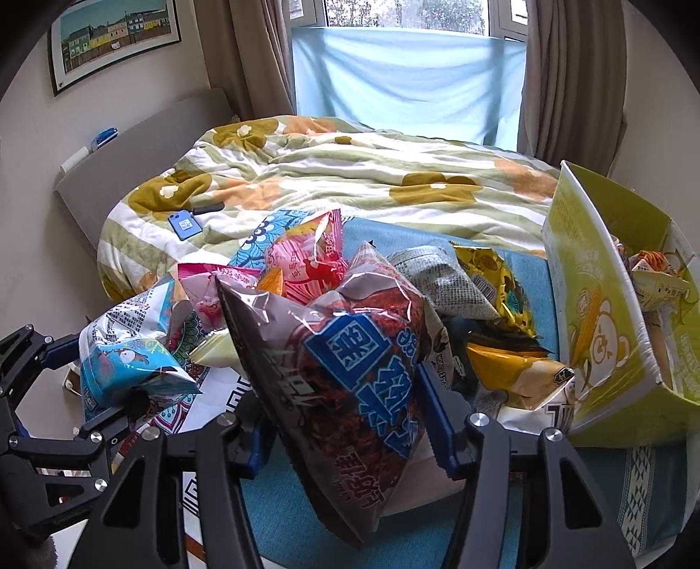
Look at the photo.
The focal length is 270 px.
<question>Using depth, how far is the surface at (190, 373) from the surface at (500, 349), in millimetres? Number only.</question>
<answer>276</answer>
<question>Estimate depth: the surface at (332, 378). I need it in millimetres. Number only.</question>
<answer>77</answer>
<question>What is the depth value of the surface at (212, 167), in millimetres? Number only.</question>
<answer>784</answer>
<question>Along the viewing direction, how far away is the surface at (458, 430), in millimetres? Number only.</question>
<answer>71</answer>
